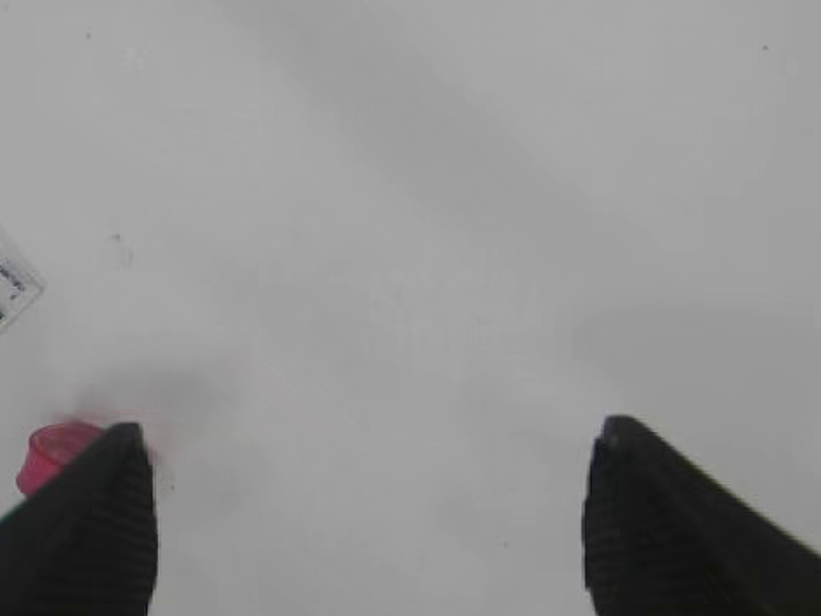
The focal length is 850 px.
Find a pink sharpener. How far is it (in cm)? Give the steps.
Pixel: (54, 445)
Opposite edges: (15, 480), (80, 422)
Size in the image = √((80 - 15)² + (480 - 422)²) = 87 px
Actual size ≈ 3.0 cm
Distance from the camera = focal length × actual size / size in the image = 850 × 3.0 / 87 = 29.3 cm
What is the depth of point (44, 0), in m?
0.30
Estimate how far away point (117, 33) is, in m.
0.30
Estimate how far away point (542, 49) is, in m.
0.30
